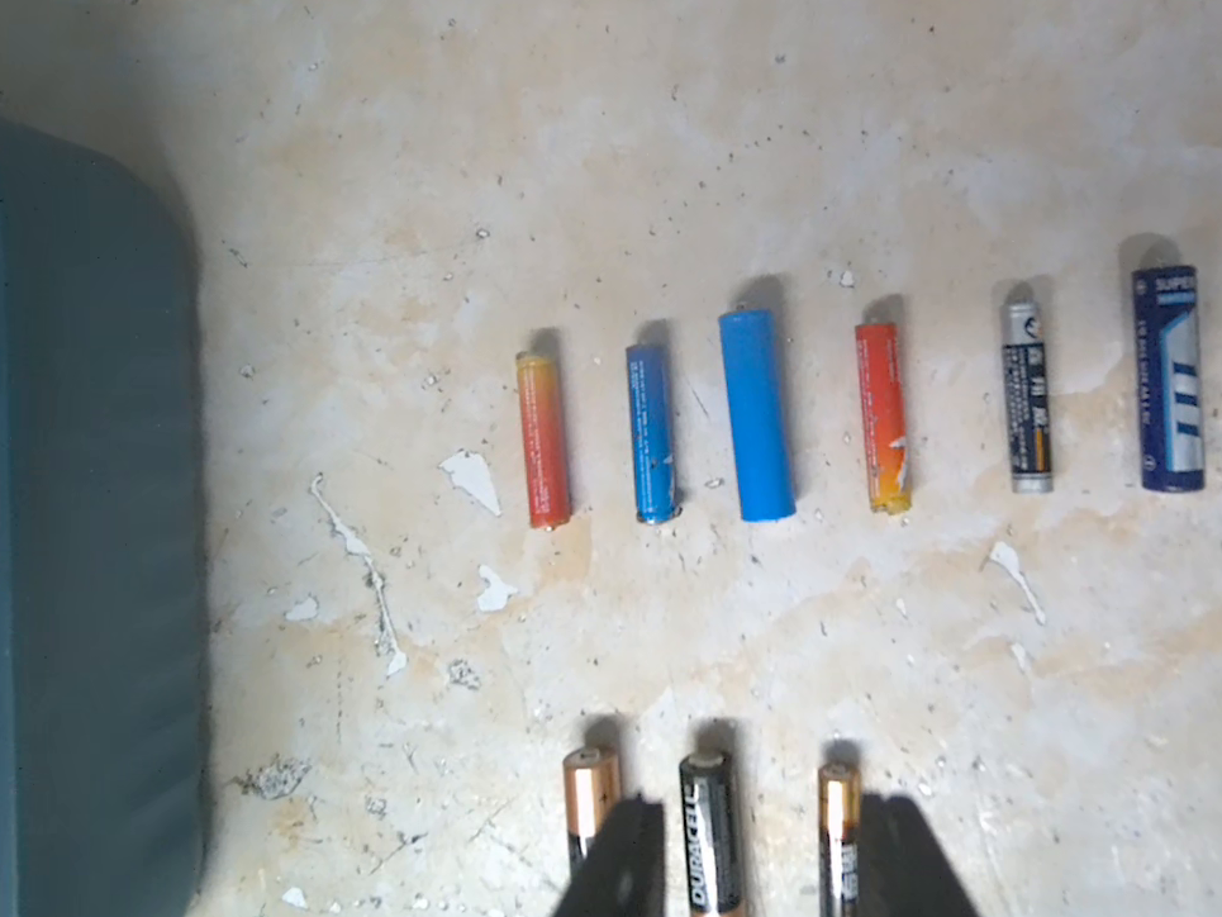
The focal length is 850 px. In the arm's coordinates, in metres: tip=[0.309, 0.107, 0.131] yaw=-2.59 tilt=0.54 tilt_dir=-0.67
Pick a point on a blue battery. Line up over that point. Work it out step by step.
Blue battery: at (752, 355)
Going straight down, the gripper lands at: (824, 603)
Error right in the image ≈ -0.016 m
Error up in the image ≈ 0.058 m
Image right, in the arm's axes = (cos(yaw), sin(yaw)) = (cos(-2.59), sin(-2.59)) = (-0.852, -0.524)
Image up, in the arm's axes = (-sin(yaw), cos(yaw)) = (0.524, -0.852)
Move = error right · image right + error up · image up = -0.016 · (-0.852, -0.524) + 0.058 · (0.524, -0.852) = (0.044, -0.041) m
New position = tip + move = (0.309, 0.107) + (0.044, -0.041) = (0.353, 0.066) m
Distance to move = √(0.044² + (-0.041)²) = 0.060 m
Lined up already (within 0.02 m)? 0.060 ≥ 0.02, so no
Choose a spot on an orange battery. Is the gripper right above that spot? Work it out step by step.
Orange battery: at (879, 338)
Going straight down, the gripper lands at: (824, 603)
Error right in the image ≈ 0.014 m
Error up in the image ≈ 0.062 m
Image right, in the arm's axes = (cos(yaw), sin(yaw)) = (cos(-2.59), sin(-2.59)) = (-0.852, -0.524)
Image up, in the arm's axes = (-sin(yaw), cos(yaw)) = (0.524, -0.852)
Move = error right · image right + error up · image up = 0.014 · (-0.852, -0.524) + 0.062 · (0.524, -0.852) = (0.021, -0.060) m
New position = tip + move = (0.309, 0.107) + (0.021, -0.060) = (0.330, 0.047) m
Distance to move = √(0.021² + (-0.060)²) = 0.064 m
Lined up (within 0.02 m)? 0.064 ≥ 0.02, so no
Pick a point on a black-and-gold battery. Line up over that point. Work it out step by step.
Black-and-gold battery: at (711, 808)
Going straight down, the gripper lands at: (824, 603)
Error right in the image ≈ -0.027 m
Error up in the image ≈ -0.046 m
Image right, in the arm's axes = (cos(yaw), sin(yaw)) = (cos(-2.59), sin(-2.59)) = (-0.852, -0.524)
Image up, in the arm's axes = (-sin(yaw), cos(yaw)) = (0.524, -0.852)
Move = error right · image right + error up · image up = -0.027 · (-0.852, -0.524) + (-0.046) · (0.524, -0.852) = (-0.001, 0.053) m
New position = tip + move = (0.309, 0.107) + (-0.001, 0.053) = (0.308, 0.160) m
Distance to move = √((-0.001)² + 0.053²) = 0.053 m
Lined up already (within 0.02 m)? 0.053 ≥ 0.02, so no
